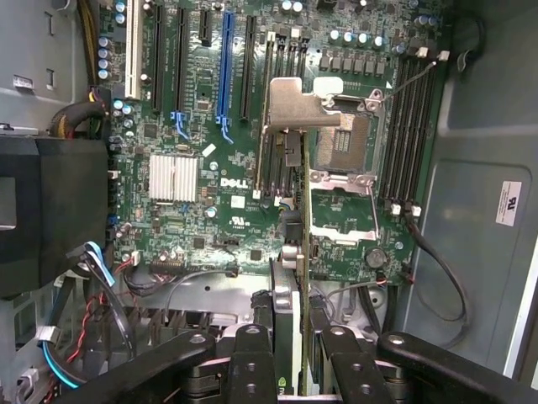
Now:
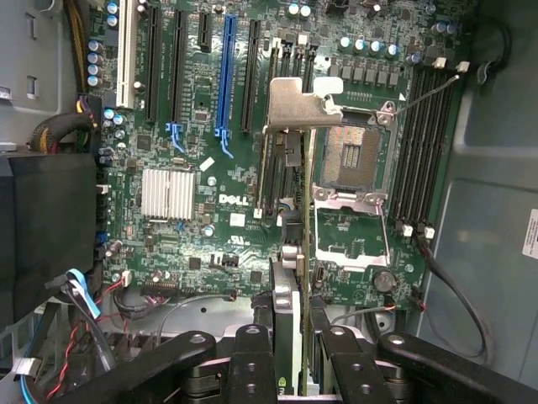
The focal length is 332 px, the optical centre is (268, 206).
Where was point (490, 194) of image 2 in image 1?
[469, 171]
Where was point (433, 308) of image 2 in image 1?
[421, 281]
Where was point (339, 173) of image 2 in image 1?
[331, 157]
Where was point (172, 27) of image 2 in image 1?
[175, 23]
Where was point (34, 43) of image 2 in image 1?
[52, 39]
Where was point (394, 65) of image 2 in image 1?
[381, 55]
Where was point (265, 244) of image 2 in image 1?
[263, 224]
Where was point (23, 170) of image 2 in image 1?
[47, 150]
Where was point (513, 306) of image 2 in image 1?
[488, 270]
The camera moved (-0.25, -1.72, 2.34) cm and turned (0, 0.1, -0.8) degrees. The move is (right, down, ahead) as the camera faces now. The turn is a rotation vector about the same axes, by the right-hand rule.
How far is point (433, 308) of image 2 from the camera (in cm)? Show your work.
Match in image 1: (421, 281)
Lens distortion: small
Without the rotation = (421, 281) rotated by (0, -0.1, 0.8) degrees = (419, 283)
Disparity in y = 283 - 308 = -25 px
Pixels from centre = 283 - 206 = 77 px
Depth = (focal length * move down - pixels from centre * move ahead) / disparity = (332 * (-1.72) - 77 * 2.34) / (-25) = (-571.04 - 180.18) / (-25) = -751.22 / (-25) = 30.0 cm
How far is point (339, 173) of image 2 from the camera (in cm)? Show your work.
Match in image 1: (331, 157)
Lens distortion: small
Without the rotation = (331, 157) rotated by (0, -0.1, 0.8) degrees = (331, 158)
Disparity in y = 158 - 173 = -15 px
Pixels from centre = 158 - 206 = -48 px
Depth = (focal length * move down - pixels from centre * move ahead) / disparity = (332 * (-1.72) - (-48) * 2.34) / (-15) = (-571.04 - (-112.32)) / (-15) = -458.72 / (-15) = 30.6 cm
